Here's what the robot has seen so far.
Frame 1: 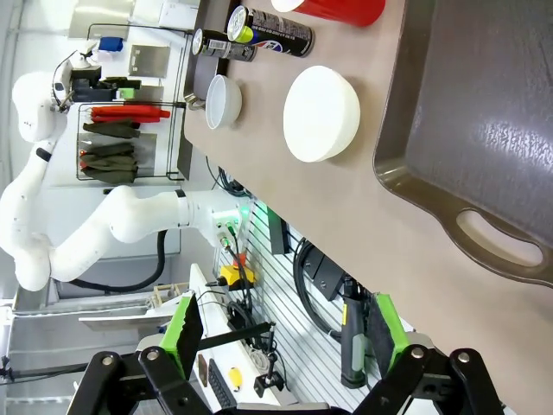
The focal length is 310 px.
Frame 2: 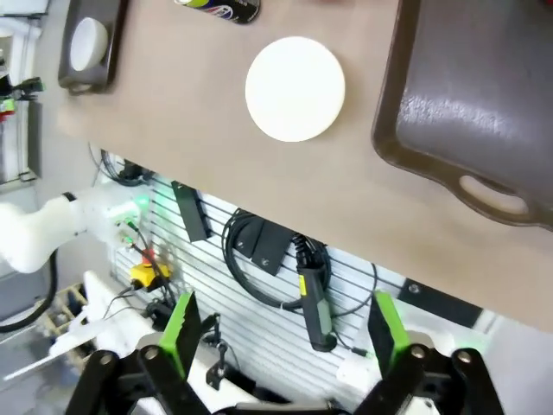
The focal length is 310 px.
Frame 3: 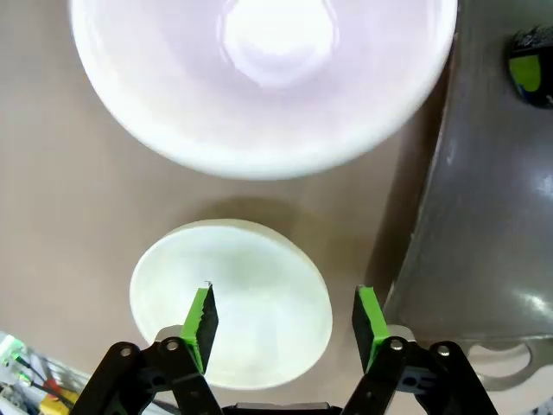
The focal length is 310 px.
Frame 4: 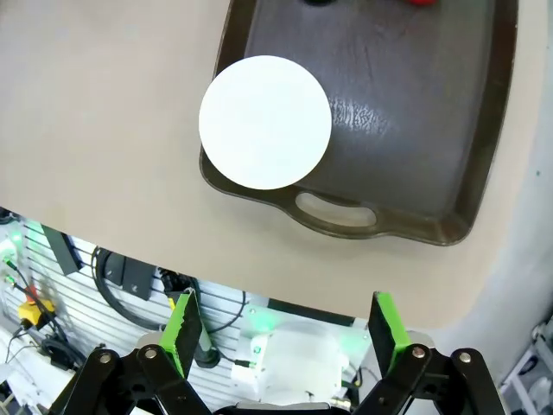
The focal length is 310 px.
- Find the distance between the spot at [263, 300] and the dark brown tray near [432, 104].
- 40.8 cm
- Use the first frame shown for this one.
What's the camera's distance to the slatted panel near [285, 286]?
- 76.3 cm
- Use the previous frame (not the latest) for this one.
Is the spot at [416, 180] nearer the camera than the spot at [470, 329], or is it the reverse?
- The spot at [416, 180]
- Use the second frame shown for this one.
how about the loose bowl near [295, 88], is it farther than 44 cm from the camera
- No
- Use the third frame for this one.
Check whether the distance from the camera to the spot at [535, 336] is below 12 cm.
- No
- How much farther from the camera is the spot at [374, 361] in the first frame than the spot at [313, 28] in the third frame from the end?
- 18.9 cm
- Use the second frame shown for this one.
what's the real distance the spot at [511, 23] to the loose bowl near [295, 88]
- 24.8 cm
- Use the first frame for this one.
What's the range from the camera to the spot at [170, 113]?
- 356.1 cm
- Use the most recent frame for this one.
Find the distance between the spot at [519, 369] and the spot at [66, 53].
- 241.1 cm
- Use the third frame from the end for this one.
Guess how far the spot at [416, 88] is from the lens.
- 28.6 cm
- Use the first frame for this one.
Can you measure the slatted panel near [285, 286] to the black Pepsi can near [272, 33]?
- 57.6 cm
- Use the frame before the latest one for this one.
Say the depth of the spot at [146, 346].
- 23.6 cm
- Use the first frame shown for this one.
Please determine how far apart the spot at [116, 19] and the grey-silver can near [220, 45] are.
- 388.8 cm
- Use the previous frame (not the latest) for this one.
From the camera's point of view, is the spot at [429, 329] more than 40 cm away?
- No
